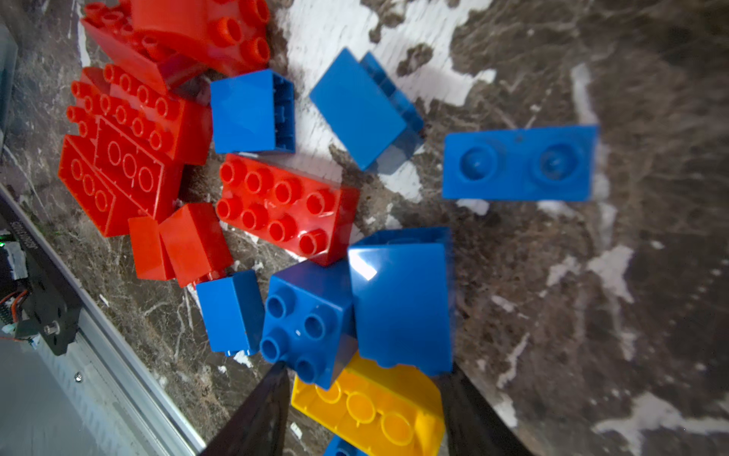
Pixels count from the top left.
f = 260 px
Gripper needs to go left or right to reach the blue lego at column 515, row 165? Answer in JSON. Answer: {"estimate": "right"}
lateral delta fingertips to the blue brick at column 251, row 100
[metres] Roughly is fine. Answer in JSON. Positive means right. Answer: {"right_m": -0.05}
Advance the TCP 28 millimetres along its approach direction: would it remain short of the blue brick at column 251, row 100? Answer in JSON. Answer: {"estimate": true}
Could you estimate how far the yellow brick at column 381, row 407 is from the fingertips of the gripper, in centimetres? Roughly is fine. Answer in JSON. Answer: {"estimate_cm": 2}
